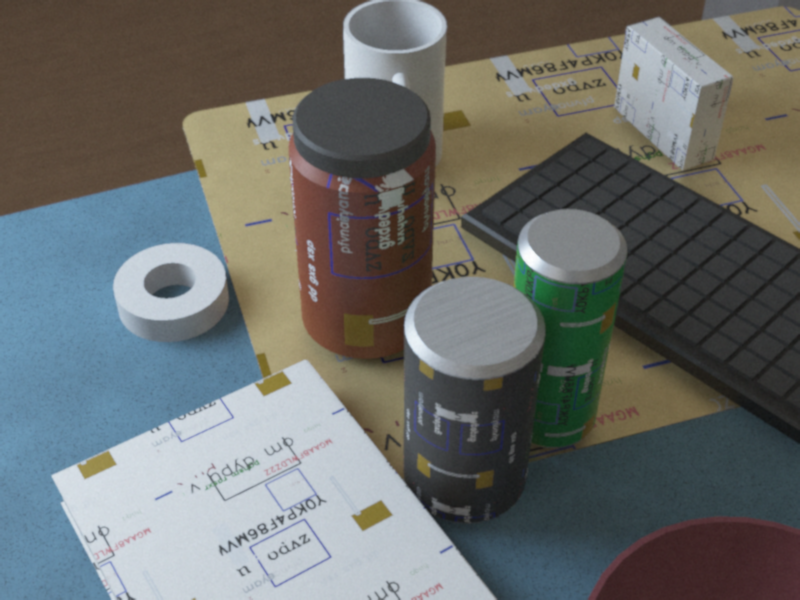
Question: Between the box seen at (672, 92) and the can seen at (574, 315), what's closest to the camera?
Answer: The can

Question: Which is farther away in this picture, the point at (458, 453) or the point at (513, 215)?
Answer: The point at (513, 215)

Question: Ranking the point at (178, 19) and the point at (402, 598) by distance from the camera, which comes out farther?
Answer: The point at (178, 19)

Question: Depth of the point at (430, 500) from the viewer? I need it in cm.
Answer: 60.6 cm

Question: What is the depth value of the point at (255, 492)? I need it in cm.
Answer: 59.9 cm

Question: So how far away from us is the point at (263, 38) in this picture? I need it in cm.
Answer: 259.2 cm

